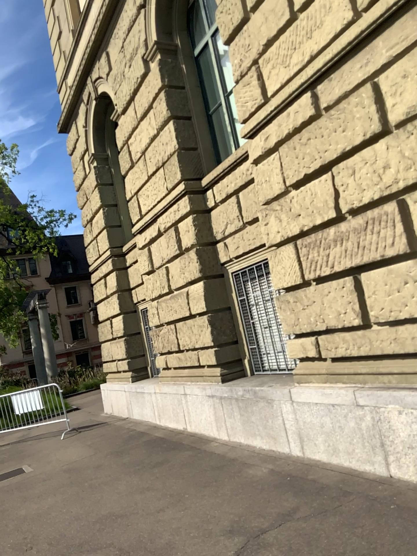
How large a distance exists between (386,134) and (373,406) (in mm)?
2246

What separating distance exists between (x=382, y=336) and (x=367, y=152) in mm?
1566

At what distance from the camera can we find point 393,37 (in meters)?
3.57

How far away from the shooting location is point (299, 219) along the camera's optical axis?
4.68 meters

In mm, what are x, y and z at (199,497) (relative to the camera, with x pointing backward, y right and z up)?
(-4301, -71, -2107)

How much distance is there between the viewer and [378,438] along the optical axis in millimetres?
3801

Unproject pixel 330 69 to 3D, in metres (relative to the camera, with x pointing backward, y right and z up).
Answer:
(-4.26, 1.14, 1.87)

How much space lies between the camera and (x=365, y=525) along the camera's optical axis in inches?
122

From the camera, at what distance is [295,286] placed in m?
4.82

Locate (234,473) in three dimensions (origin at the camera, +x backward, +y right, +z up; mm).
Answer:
(-4664, 275, -2043)

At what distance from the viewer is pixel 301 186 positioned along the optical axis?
4.62 m

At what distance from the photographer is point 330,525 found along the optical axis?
317 cm

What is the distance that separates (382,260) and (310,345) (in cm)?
128

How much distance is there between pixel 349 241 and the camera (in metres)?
4.10

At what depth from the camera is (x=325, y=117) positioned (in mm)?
4262
